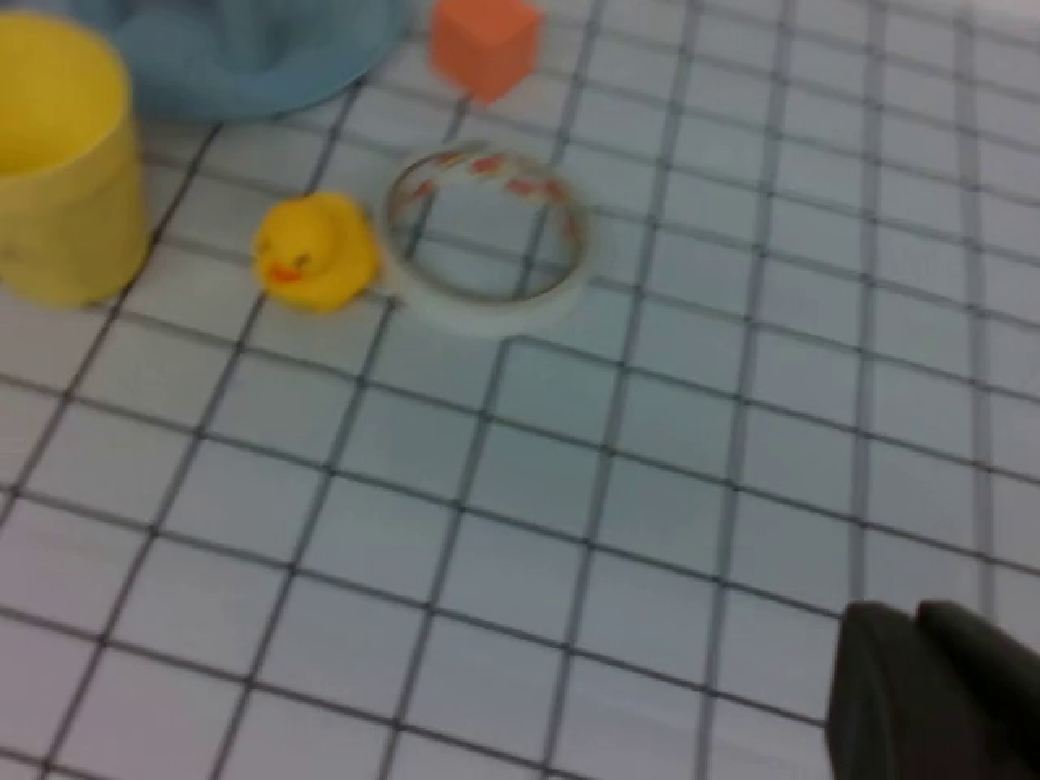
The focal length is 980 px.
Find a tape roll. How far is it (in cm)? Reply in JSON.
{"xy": [478, 163], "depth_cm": 44.7}
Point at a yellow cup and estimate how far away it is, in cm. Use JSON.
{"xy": [73, 226], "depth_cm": 34.4}
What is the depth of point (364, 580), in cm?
34.9
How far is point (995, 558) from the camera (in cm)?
39.0
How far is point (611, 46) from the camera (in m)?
0.515
